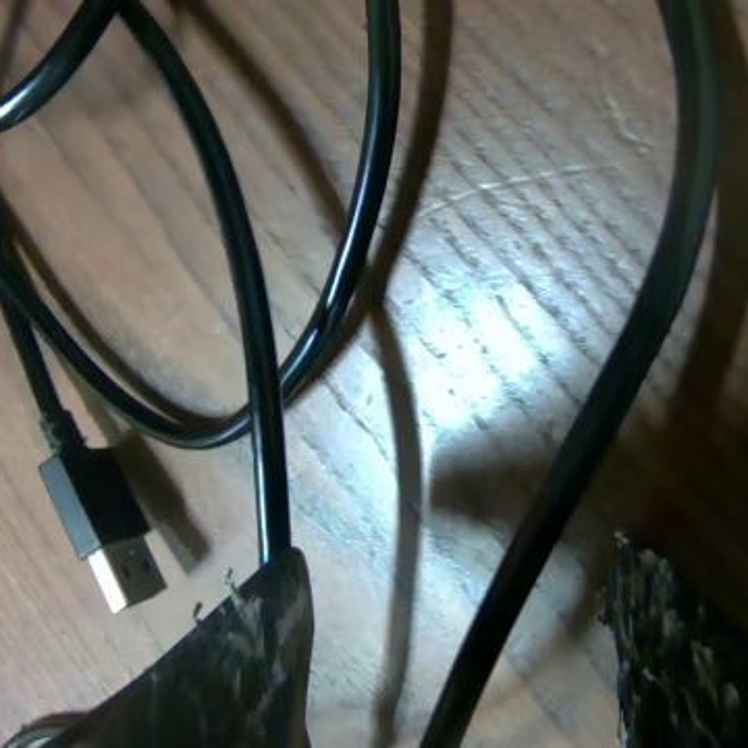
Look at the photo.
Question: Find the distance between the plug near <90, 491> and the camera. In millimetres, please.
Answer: 134 millimetres.

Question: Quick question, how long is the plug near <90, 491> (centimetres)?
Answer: 3.6 centimetres.

